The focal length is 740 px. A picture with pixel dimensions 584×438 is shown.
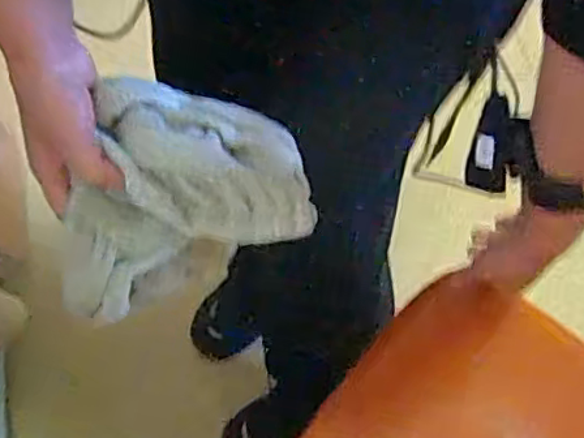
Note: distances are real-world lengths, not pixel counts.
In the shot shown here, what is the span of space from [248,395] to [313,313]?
0.475 feet

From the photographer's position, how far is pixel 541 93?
47.7 centimetres

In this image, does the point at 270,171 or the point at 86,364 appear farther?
the point at 86,364

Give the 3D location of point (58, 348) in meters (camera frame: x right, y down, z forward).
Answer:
(-0.319, 0.177, 1.003)

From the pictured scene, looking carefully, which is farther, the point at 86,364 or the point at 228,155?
the point at 86,364

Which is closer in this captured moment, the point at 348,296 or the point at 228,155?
the point at 228,155

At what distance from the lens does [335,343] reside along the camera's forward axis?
1.020 metres

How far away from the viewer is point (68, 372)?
99.2 centimetres

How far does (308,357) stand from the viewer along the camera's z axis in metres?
1.025

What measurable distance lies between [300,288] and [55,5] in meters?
0.659

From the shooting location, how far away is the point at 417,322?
0.704 meters

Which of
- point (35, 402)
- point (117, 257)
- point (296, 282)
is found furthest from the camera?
point (296, 282)

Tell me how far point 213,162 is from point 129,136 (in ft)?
0.191

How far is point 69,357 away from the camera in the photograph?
39.50 inches

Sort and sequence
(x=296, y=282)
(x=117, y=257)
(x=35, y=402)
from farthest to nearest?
(x=296, y=282) > (x=35, y=402) > (x=117, y=257)

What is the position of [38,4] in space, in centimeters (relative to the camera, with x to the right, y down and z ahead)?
(-15.6, -13.2, 45.4)

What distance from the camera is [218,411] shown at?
1.010 meters

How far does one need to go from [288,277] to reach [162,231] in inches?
22.87

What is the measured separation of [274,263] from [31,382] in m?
0.365

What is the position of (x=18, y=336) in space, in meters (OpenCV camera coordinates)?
(-0.369, 0.159, 0.995)

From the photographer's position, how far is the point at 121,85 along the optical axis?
490 mm

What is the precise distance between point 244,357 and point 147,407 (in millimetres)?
147

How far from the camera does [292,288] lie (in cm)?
106.1
